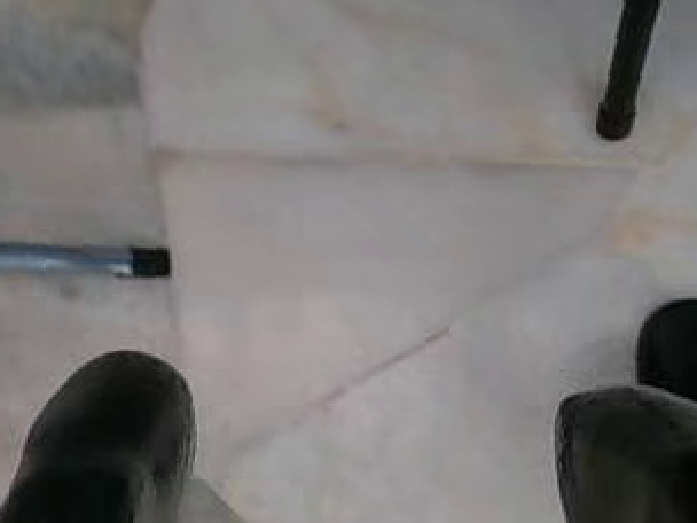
Operator: How far away from the viewer does the surface at 569,102 sit? I need it in m. Roughly is fine. Leave out the unit.
Robot: 0.65
Operator: Estimate depth: the marble floor at 324,164. I need it in m. Roughly is fine. Leave out the unit.
Robot: 0.68
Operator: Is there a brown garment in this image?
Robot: no
